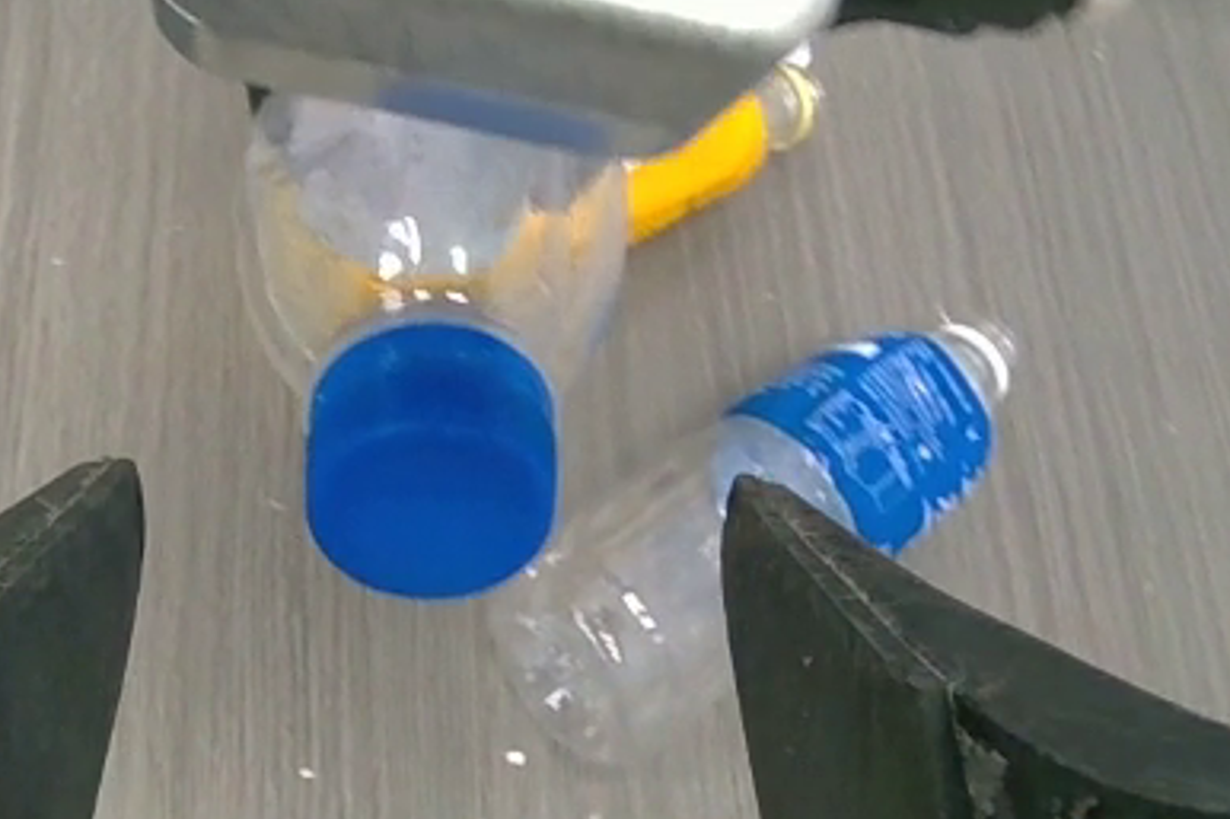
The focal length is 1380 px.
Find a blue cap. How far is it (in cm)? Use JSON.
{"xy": [428, 454], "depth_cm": 16.0}
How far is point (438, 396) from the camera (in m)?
0.161
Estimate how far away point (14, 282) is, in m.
0.415
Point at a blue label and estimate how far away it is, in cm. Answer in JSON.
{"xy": [877, 406], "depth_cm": 41.9}
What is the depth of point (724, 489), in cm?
39.9
